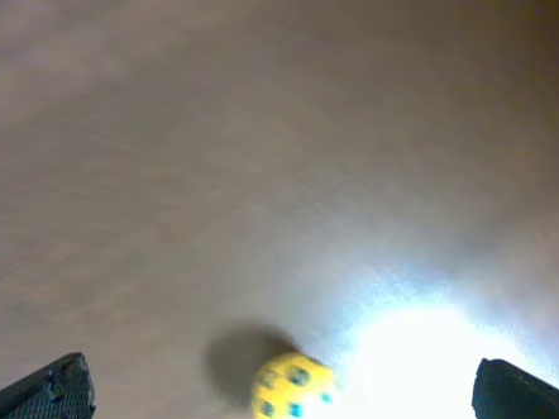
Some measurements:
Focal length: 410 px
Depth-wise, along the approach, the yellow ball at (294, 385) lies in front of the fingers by 13 centimeters.
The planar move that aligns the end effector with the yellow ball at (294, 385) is 0 centimeters right and 14 centimeters down.
